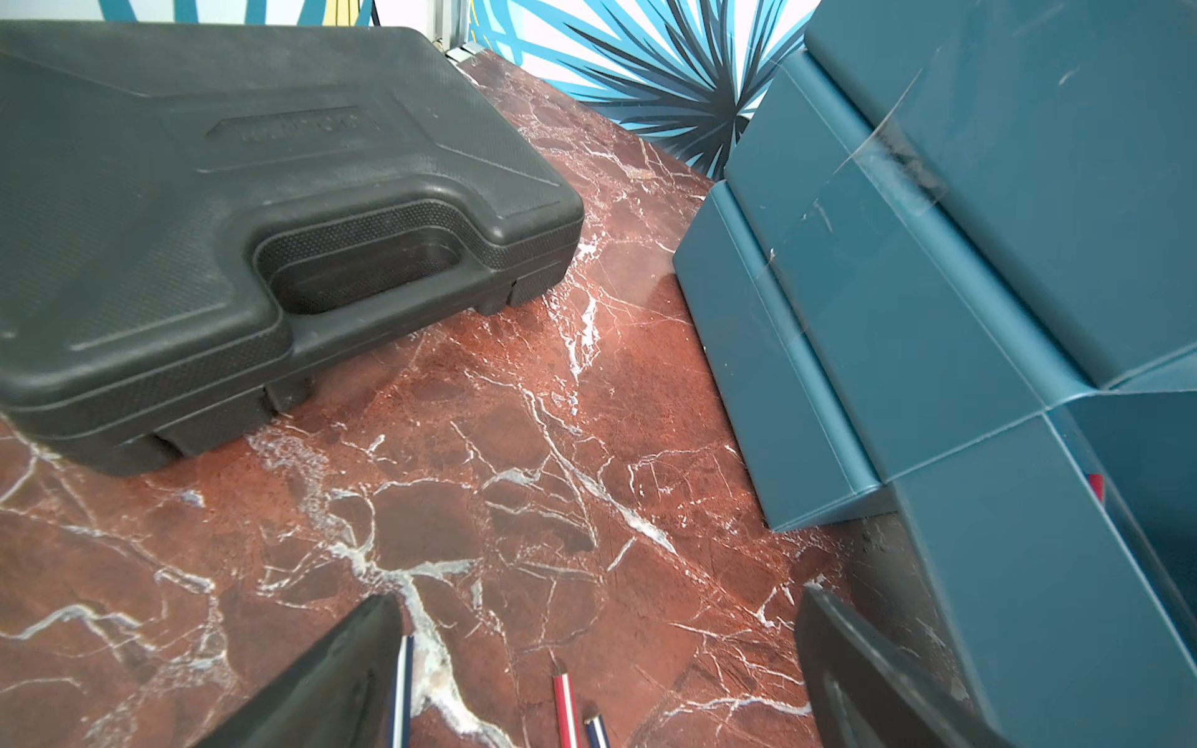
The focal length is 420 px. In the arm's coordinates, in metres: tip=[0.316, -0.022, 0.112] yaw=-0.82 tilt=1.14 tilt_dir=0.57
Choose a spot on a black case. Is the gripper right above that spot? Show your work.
Black case: at (272, 193)
Spot straight below the gripper: (505, 651)
Error right in the image ≈ -0.128 m
Error up in the image ≈ 0.140 m
Image right, in the arm's axes = (cos(yaw), sin(yaw)) = (cos(-0.82), sin(-0.82)) = (0.682, -0.731)
Image up, in the arm's axes = (-sin(yaw), cos(yaw)) = (0.731, 0.682)
Move = error right · image right + error up · image up = -0.128 · (0.682, -0.731) + 0.140 · (0.731, 0.682) = (0.015, 0.189) m
New position = tip + move = (0.316, -0.022) + (0.015, 0.189) = (0.331, 0.167) m
Length of the move = √(0.015² + 0.189²) = 0.190 m
Lined up (within 0.02 m)? 0.190 ≥ 0.02, so no
